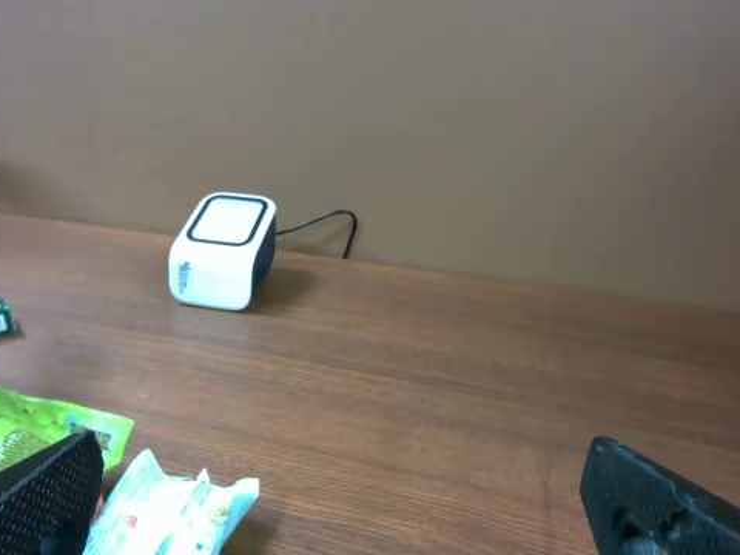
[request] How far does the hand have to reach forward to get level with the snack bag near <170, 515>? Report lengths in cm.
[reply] Close to 10.9 centimeters.
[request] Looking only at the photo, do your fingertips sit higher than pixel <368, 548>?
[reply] Yes.
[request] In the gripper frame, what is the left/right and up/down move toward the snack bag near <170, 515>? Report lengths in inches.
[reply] Shift 3.5 inches to the left and 5.8 inches down.
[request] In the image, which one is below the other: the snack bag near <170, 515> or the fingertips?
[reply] The snack bag near <170, 515> appears below the fingertips in the image.
